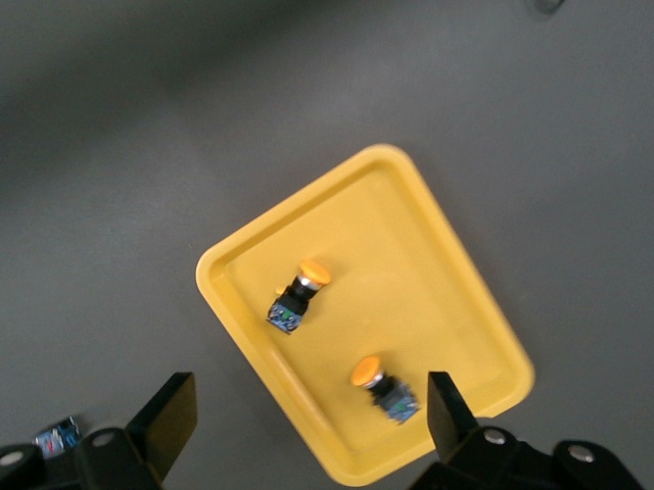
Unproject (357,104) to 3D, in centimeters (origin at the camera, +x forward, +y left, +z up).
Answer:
(42.7, -3.0, 15.4)

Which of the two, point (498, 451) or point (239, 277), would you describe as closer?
point (498, 451)

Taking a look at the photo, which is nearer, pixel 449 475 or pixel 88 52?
pixel 449 475

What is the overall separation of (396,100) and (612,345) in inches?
15.07

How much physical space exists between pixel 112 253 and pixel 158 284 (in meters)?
0.06

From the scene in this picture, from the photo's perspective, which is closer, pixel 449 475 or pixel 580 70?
pixel 449 475

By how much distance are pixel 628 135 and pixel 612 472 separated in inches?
18.04

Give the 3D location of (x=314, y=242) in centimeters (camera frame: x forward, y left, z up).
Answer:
(45.0, 1.8, 0.5)

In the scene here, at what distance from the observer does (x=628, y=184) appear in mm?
433

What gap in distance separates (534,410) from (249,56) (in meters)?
0.53

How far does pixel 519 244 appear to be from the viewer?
1.468ft

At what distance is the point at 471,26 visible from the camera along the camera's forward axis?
0.41 meters

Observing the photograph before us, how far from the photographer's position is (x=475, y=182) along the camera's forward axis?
1.434 feet

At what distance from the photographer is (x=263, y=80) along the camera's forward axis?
426 millimetres

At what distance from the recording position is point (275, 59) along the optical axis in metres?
0.42

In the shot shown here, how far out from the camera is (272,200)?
0.45 metres

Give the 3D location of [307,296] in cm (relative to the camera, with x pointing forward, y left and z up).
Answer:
(43.2, 2.5, -5.5)

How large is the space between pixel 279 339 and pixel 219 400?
114 mm

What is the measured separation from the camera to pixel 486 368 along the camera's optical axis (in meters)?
0.47

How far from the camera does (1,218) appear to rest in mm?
459

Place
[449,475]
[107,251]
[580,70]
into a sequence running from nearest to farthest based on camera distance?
1. [449,475]
2. [580,70]
3. [107,251]

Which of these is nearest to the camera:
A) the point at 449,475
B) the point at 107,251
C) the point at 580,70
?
the point at 449,475

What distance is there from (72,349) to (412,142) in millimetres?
477
